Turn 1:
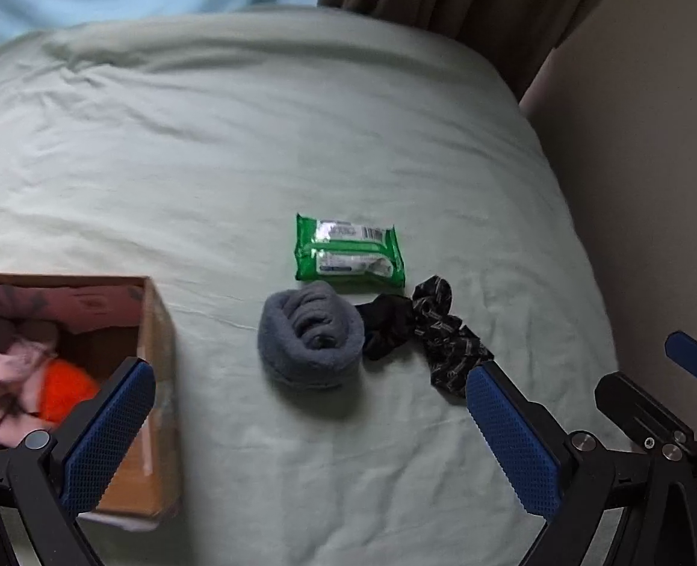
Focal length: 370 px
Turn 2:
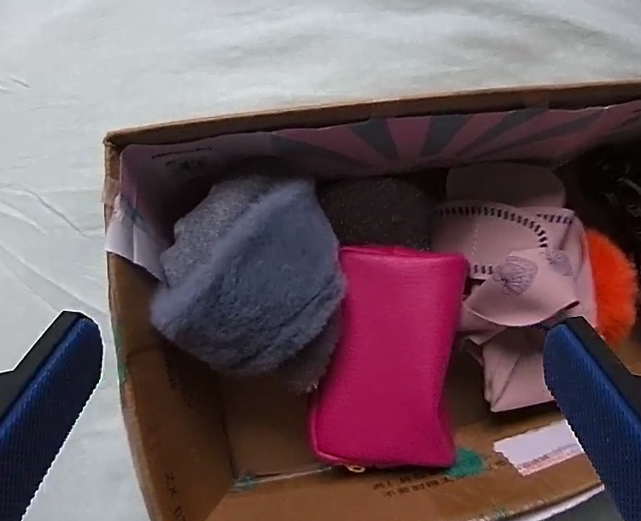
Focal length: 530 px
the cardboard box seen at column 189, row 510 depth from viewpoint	0.193 metres
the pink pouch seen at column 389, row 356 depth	0.212 metres
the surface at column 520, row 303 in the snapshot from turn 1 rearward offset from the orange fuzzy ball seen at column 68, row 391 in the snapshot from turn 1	0.187 metres
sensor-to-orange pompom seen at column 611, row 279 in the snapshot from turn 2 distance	0.229 metres
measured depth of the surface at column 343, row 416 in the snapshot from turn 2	0.213 metres
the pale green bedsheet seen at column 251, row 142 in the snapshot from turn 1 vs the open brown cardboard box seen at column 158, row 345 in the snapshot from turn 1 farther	the pale green bedsheet
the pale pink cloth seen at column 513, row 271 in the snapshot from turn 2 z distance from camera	0.209 metres
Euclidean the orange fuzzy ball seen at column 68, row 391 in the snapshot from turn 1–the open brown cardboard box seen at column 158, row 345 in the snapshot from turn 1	0.092 metres
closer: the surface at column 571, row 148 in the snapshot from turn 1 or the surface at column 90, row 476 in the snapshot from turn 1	the surface at column 90, row 476 in the snapshot from turn 1
